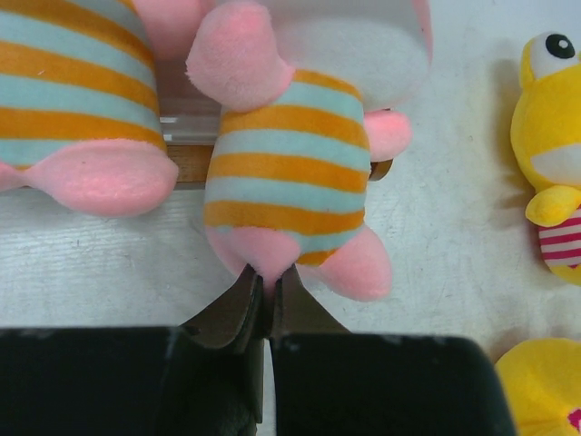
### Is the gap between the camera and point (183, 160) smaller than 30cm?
yes

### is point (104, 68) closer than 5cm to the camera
no

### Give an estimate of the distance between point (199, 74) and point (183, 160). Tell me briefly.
From point (199, 74) to point (183, 160) it is 7.5cm.

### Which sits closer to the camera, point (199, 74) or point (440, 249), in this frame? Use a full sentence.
In this photo, of point (199, 74) and point (440, 249), the one closer to the camera is point (199, 74).

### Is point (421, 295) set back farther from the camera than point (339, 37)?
yes

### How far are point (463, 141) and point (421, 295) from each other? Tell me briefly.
As the crow flies, point (463, 141) to point (421, 295) is 13.0cm.

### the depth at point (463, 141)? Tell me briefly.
Along the camera's viewing axis, point (463, 141) is 28.8cm out.

